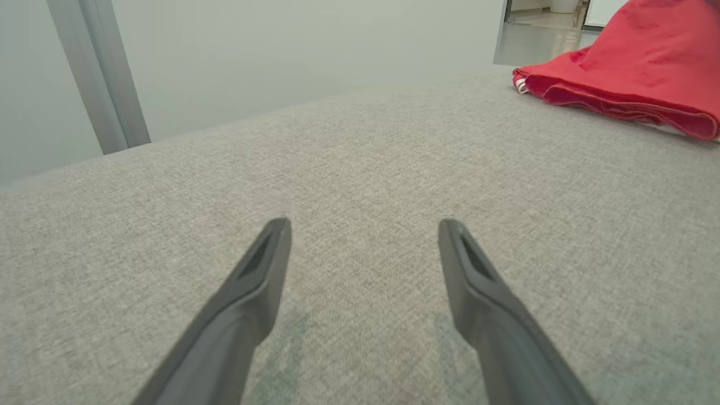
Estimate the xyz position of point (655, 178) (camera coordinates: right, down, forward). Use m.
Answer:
(0.168, -0.014, 0.209)

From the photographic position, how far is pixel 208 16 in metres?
0.552

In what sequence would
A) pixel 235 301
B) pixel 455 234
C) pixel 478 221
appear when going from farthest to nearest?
pixel 478 221 → pixel 455 234 → pixel 235 301

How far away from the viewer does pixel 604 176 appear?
0.679 feet

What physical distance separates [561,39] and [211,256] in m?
4.012

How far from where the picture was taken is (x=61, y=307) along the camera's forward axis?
4.67 inches

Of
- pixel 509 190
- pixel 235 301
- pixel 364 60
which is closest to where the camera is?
pixel 235 301

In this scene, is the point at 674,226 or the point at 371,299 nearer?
the point at 371,299

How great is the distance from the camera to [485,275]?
0.086 meters

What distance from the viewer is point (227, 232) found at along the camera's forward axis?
0.155 m

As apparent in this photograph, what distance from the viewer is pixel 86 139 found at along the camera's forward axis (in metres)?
0.493

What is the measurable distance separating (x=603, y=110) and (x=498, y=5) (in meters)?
0.868

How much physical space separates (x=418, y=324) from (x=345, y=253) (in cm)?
4.1

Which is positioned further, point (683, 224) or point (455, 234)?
point (683, 224)

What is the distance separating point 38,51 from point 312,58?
413 mm

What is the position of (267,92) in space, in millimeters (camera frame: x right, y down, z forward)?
(-164, -197, 666)

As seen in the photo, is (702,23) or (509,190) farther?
(702,23)

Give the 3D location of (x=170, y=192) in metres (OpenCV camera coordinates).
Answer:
(-0.096, -0.005, 0.186)

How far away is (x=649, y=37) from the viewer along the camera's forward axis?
28.7 centimetres

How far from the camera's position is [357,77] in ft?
2.596

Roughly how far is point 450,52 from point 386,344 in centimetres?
98.7

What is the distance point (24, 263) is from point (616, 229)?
246 millimetres

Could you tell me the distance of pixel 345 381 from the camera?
0.325ft
